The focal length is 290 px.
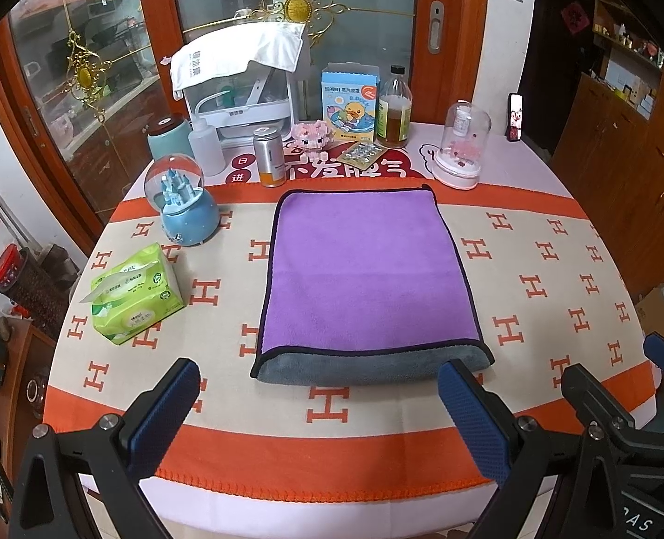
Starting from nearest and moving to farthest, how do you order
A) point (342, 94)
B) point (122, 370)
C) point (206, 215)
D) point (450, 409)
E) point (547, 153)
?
point (450, 409) → point (122, 370) → point (206, 215) → point (342, 94) → point (547, 153)

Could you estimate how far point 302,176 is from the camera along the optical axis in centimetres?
55.6

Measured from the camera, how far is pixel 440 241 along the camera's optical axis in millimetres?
444

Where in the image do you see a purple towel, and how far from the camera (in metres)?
(367,272), 0.408 metres

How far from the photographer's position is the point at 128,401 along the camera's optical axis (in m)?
0.285

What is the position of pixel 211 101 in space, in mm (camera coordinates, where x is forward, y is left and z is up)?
(542, 273, 397)

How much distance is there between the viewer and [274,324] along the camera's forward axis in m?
0.359

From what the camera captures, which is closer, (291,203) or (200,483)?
(200,483)

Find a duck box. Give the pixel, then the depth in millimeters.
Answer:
[349, 105], 572 millimeters

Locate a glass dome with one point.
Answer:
(462, 147)

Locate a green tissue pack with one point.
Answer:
(135, 293)

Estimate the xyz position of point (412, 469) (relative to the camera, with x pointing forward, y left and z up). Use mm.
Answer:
(253, -93, -220)

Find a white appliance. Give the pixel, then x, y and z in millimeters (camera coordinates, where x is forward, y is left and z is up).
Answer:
[244, 82], at (521, 189, 423)

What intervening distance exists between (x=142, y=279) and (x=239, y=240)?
0.568 ft

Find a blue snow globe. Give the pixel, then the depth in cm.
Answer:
(186,207), 39.6 cm

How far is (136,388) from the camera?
0.298 m

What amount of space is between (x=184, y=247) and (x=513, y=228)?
0.612 m

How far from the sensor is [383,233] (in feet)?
1.487

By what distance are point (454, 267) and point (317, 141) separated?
372 millimetres

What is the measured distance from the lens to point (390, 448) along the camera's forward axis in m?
0.270

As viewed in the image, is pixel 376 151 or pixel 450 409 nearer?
pixel 450 409

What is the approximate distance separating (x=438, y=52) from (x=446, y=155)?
373 millimetres

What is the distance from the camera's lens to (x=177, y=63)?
43.7 cm
